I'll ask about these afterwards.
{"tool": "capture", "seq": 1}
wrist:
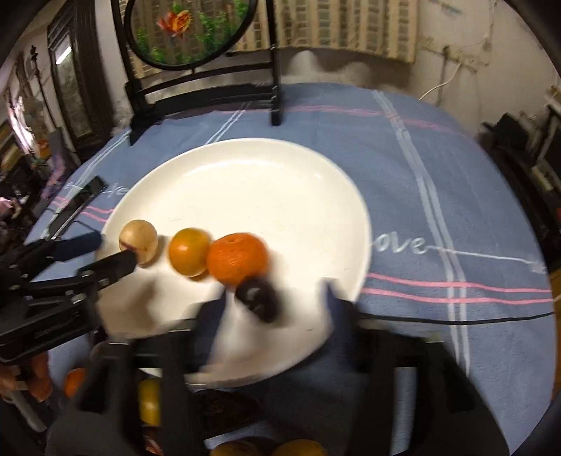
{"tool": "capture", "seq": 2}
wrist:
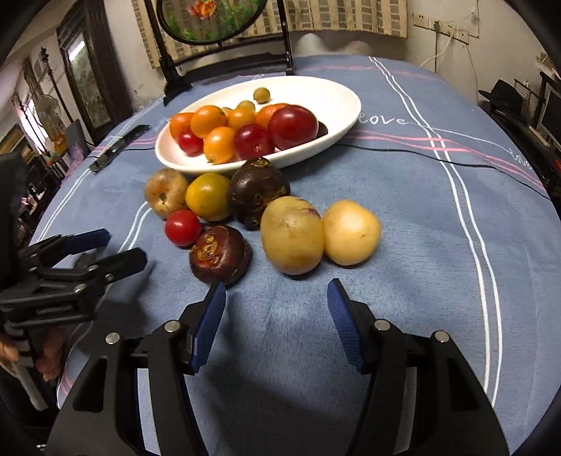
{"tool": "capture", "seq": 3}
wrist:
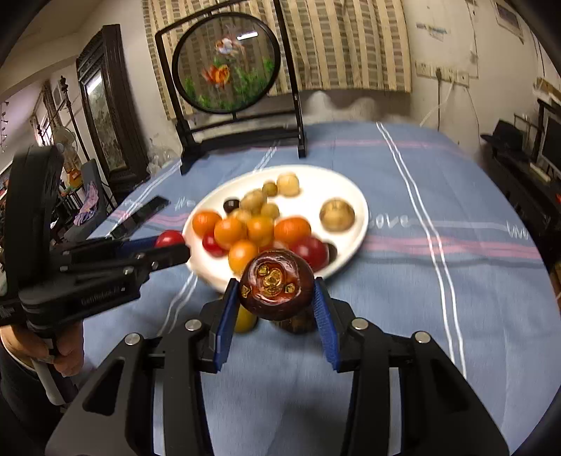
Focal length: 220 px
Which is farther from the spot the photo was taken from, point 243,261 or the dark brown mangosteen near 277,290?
point 243,261
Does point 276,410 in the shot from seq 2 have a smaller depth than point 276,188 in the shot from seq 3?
Yes.
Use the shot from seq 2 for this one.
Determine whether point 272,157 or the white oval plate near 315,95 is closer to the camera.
point 272,157
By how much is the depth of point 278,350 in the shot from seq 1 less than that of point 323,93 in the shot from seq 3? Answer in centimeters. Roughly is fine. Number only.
83
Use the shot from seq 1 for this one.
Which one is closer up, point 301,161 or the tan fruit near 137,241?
tan fruit near 137,241
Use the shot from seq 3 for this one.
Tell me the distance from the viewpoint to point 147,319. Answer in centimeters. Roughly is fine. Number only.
22
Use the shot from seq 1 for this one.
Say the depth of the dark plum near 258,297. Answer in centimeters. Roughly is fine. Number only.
12
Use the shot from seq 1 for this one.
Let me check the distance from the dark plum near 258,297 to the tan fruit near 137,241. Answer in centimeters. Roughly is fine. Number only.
12
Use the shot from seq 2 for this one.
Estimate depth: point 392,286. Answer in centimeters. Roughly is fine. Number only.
11
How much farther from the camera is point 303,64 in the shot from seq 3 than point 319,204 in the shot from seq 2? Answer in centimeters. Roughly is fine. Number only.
68
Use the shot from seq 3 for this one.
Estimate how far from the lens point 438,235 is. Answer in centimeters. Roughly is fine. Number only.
22
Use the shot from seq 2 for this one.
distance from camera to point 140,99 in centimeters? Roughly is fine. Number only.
116
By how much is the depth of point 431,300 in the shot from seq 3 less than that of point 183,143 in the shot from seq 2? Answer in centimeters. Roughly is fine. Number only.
5
